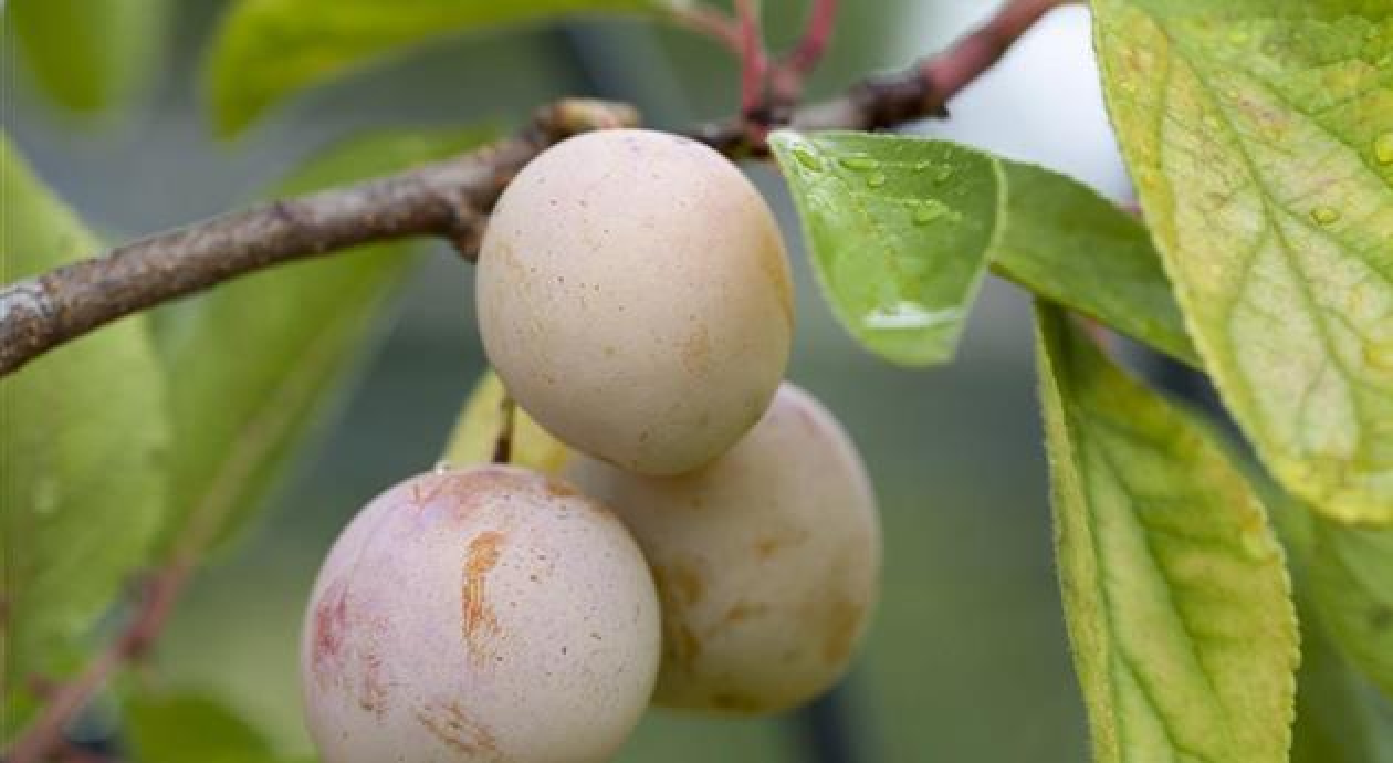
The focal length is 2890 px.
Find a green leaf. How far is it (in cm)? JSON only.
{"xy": [958, 228], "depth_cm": 24.8}
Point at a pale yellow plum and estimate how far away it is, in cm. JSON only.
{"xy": [635, 299], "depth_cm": 27.5}
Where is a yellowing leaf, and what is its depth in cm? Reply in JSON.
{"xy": [489, 427], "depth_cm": 32.6}
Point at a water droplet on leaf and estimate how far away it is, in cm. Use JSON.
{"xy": [909, 317], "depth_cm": 23.8}
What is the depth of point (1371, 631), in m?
0.304
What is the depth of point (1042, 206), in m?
0.294
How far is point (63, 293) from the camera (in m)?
0.284
